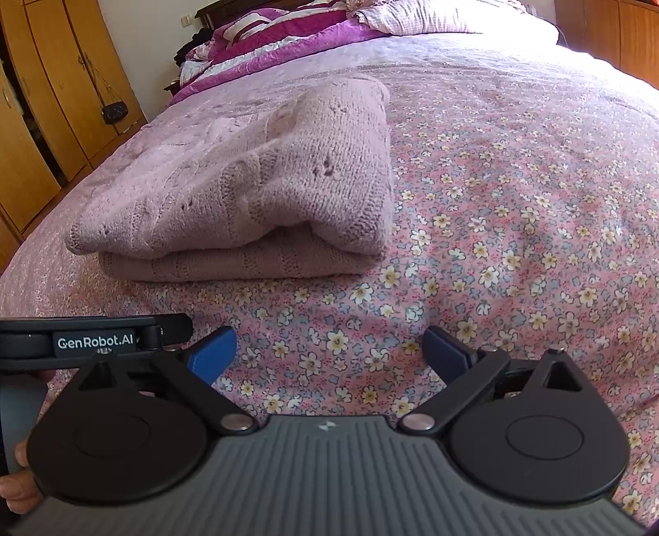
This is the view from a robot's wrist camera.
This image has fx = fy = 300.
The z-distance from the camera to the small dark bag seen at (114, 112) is 192.3 cm.
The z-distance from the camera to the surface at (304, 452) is 4.9 cm.
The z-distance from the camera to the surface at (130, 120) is 217.8 cm.
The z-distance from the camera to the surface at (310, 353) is 15.1 cm.
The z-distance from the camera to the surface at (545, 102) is 27.6 cm.
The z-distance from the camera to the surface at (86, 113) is 168.3 cm.
